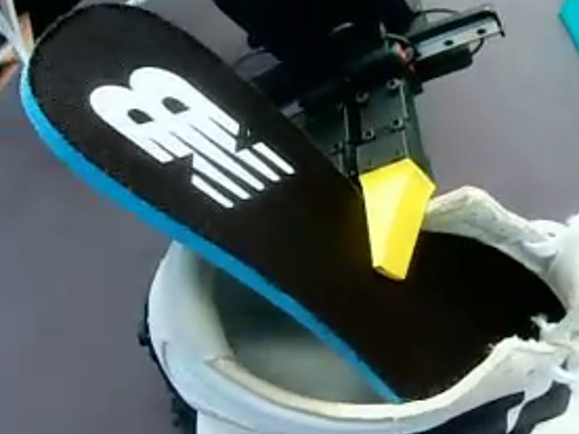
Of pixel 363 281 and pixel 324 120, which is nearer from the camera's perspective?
pixel 363 281

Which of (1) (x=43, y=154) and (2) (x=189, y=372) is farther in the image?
(1) (x=43, y=154)

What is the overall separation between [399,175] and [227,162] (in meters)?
0.067

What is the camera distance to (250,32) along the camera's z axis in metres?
0.184

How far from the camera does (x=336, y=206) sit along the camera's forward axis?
0.453 feet

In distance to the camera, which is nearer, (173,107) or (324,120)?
(173,107)

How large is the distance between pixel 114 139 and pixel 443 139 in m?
0.291

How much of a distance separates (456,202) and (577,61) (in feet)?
1.478

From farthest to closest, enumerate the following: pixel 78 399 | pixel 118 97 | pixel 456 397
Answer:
pixel 78 399
pixel 456 397
pixel 118 97

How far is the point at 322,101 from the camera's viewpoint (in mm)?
191

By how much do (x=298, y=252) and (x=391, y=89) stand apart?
0.088m

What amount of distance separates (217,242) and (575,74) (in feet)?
1.638

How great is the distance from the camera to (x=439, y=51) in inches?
6.68

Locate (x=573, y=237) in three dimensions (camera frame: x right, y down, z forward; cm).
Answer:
(11.2, 0.5, 15.0)

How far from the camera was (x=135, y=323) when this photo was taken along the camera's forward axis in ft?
0.777

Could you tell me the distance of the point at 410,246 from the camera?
14.8cm

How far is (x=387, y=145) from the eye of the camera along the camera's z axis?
0.157 meters

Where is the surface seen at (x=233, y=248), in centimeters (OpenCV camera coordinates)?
(-1.3, 0.7, 10.0)

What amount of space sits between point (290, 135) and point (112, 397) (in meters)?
0.171

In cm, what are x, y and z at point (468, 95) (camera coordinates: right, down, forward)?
(15.5, -11.5, 36.8)

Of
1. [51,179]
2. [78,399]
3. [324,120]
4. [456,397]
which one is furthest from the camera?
[51,179]

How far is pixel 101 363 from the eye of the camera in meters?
0.223

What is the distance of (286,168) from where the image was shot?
125mm
